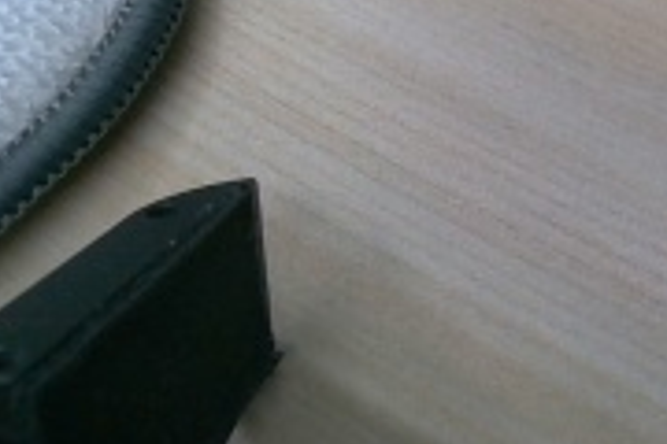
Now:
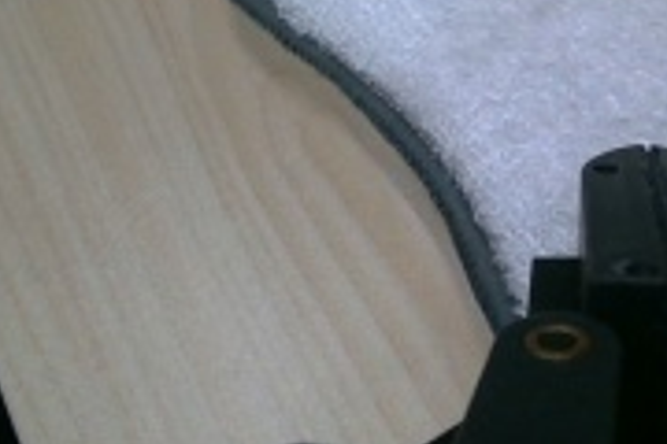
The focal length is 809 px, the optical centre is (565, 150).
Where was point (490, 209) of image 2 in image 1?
out of view
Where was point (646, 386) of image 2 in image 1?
out of view
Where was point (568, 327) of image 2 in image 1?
on the gripper
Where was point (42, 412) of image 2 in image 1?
out of view
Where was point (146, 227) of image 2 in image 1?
out of view
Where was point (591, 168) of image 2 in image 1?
out of view
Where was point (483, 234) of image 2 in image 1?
out of view
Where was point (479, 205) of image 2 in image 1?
out of view
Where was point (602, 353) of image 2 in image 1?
on the gripper
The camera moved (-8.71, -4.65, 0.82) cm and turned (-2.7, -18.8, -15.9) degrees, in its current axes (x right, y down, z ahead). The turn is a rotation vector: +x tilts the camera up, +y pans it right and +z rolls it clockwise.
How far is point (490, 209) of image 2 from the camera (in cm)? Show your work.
Match in image 1: out of view, so can't triangulate
Depth ≈ 12.1 cm
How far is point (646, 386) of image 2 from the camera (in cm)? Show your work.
Match in image 1: out of view, so can't triangulate
Depth ≈ 7.6 cm
